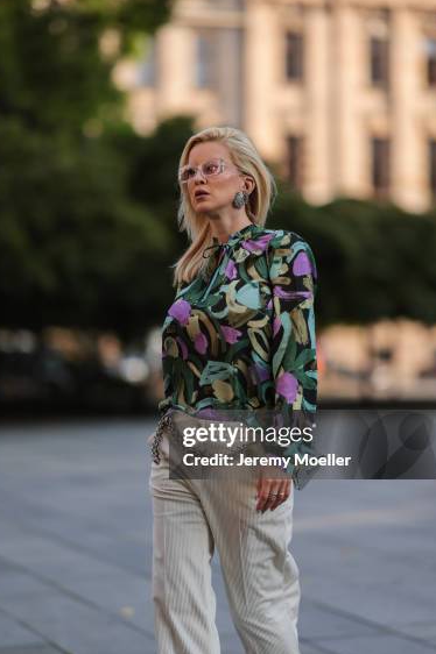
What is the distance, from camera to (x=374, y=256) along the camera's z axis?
102 ft

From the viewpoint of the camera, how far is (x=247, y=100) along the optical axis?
57.5 metres

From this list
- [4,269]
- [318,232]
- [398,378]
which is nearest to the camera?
[4,269]

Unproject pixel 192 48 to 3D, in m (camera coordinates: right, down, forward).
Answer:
(-0.99, -11.07, 57.90)

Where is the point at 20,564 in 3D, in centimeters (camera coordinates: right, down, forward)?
(-118, 143, 876)

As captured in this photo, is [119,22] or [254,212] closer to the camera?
[254,212]

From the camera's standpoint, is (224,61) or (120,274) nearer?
(120,274)

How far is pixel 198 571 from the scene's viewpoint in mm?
3864

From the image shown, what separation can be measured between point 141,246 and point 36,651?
19253 millimetres

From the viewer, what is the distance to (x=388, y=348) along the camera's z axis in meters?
56.4

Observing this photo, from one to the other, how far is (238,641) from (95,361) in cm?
3269

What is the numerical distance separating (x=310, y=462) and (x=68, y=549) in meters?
5.99

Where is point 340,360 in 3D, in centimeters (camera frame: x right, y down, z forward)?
(469, 127, 5564)

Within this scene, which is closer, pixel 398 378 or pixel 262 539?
pixel 262 539

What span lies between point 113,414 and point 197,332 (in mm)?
25524

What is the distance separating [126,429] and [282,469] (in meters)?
20.8

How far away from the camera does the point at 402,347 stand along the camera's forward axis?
56379mm

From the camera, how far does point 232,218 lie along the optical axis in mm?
4027

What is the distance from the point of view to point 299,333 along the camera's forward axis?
3730mm

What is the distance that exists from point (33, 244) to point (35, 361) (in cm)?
1392

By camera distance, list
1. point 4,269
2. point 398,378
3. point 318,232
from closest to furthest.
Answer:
1. point 4,269
2. point 318,232
3. point 398,378

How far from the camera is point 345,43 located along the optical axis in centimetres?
5766

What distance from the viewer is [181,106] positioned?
56.7 metres
